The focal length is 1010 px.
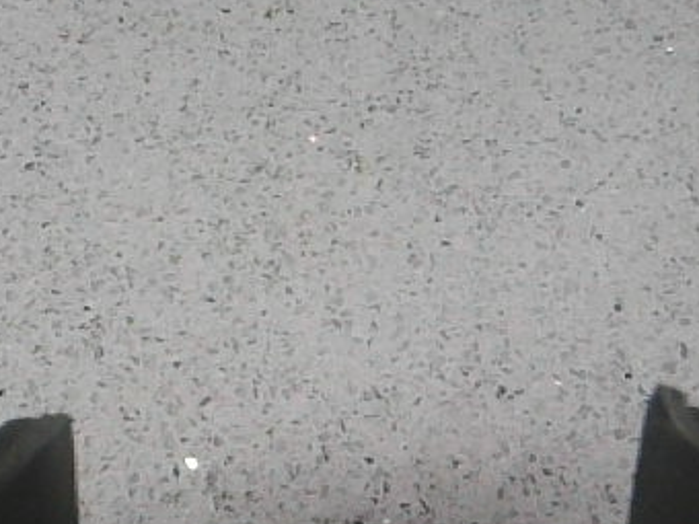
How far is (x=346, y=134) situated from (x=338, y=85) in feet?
0.060

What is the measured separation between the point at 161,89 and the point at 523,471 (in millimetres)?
157

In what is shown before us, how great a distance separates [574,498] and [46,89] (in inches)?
7.70

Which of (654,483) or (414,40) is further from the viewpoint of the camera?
(414,40)

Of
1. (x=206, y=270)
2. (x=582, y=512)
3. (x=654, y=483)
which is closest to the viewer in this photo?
(x=654, y=483)

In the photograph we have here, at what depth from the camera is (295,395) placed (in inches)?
10.40

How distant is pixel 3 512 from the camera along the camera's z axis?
3.72 inches

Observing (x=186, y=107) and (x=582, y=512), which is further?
(x=186, y=107)

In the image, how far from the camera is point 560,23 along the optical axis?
1.039ft

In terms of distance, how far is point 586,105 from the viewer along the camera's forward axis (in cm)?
30.3

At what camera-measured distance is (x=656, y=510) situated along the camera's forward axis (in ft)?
0.355

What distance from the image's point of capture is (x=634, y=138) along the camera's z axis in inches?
11.70

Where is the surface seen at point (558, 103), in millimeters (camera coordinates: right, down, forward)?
(63, -48, 303)

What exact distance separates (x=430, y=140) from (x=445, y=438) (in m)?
0.091

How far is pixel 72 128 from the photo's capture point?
0.304 m

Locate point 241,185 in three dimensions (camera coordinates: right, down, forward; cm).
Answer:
(-3.2, -2.2, 29.3)

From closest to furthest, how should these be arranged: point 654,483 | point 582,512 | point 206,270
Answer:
point 654,483
point 582,512
point 206,270

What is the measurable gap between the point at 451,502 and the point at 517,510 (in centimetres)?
1.6

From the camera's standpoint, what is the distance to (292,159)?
0.974 ft

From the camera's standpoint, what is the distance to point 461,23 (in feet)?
1.043

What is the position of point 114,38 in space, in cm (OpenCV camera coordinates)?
(-7.5, -7.1, 31.9)

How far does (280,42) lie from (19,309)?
4.49 inches

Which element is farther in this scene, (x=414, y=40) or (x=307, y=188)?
(x=414, y=40)
